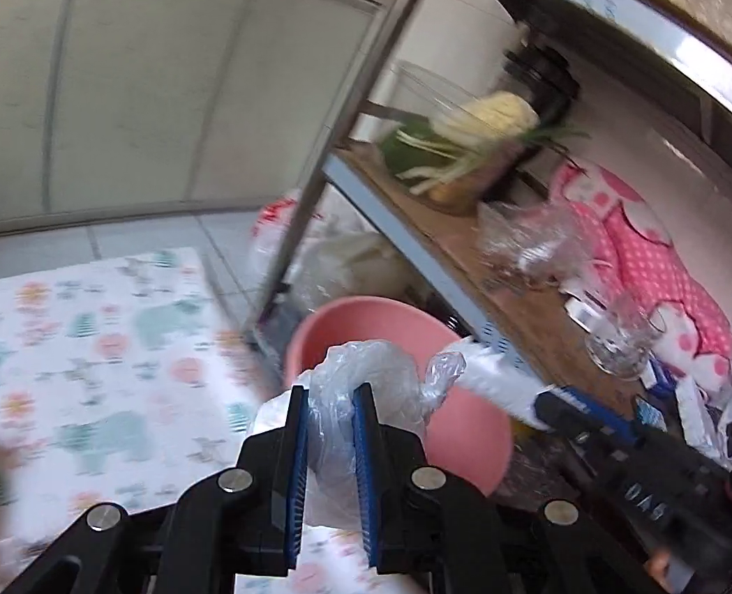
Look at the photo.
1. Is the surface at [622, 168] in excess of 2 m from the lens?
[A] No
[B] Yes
A
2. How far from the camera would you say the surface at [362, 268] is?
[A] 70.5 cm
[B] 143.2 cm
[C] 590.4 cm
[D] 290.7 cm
A
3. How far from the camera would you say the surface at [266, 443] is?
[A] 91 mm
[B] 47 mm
A
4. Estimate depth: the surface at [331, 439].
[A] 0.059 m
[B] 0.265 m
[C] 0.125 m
C
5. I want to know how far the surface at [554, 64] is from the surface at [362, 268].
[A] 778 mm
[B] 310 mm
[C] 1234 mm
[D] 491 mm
D
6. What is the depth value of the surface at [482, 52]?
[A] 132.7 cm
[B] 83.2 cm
B
